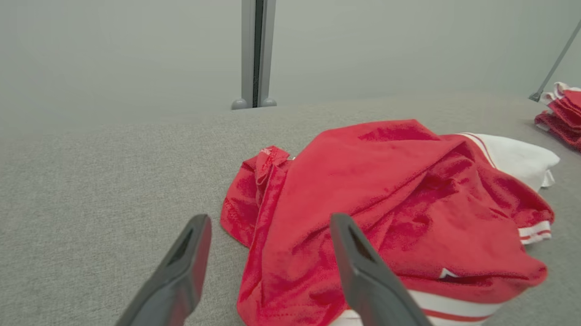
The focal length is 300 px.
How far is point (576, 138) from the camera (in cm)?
39.0
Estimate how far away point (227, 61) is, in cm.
67.7
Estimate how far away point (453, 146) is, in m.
0.225
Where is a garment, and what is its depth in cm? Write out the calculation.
Pixel: (377, 212)
Edges: (230, 235), (547, 275)
Size in pixels = sqrt((547 - 230)**2 + (275 - 235)**2) = 320 px
Physical size ~ 20.3 cm
Depth = focal length * physical size / size in pixels = 300 * 20.3 / 320 = 19.0 cm
